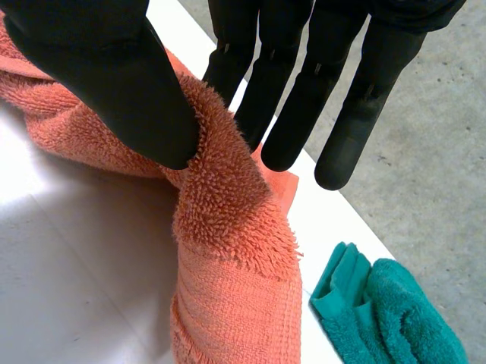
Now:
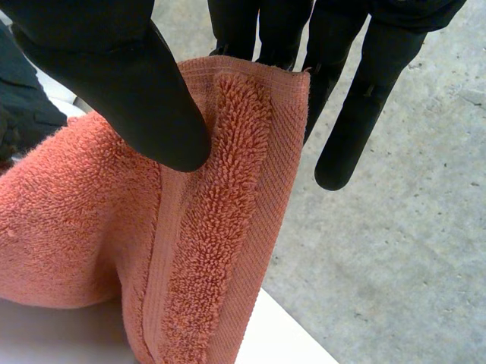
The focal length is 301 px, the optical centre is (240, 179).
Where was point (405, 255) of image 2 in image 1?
[456, 97]
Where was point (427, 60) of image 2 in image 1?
out of view
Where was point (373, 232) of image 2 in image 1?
[427, 67]
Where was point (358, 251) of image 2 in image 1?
[402, 89]
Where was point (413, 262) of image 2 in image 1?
[463, 104]
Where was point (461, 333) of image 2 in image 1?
out of view
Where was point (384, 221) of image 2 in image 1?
[444, 54]
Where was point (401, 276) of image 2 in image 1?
[443, 120]
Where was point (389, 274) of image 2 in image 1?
[431, 116]
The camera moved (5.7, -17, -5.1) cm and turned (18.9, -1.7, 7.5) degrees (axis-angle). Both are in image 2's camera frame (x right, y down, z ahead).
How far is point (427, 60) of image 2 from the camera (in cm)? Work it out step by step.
Same point in image 1: out of view, so can't triangulate
Depth ~ 57.1 cm
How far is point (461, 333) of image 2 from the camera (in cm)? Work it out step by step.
Same point in image 1: out of view, so can't triangulate
Depth ~ 54.4 cm
